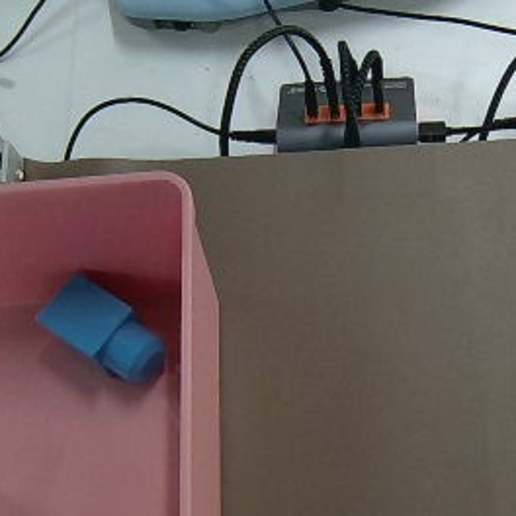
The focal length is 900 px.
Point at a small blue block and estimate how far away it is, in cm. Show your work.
Position in the image: (83, 315)
Opposite edges: (54, 295), (163, 368)
Size in the image = √((163 − 54)² + (368 − 295)²) = 131 px
Actual size ≈ 6.4 cm
Depth = focal length × actual size / size in the image = 900 × 6.4 / 131 = 44.0 cm
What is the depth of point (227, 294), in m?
0.482
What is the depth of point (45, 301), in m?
0.481
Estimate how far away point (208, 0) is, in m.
0.642
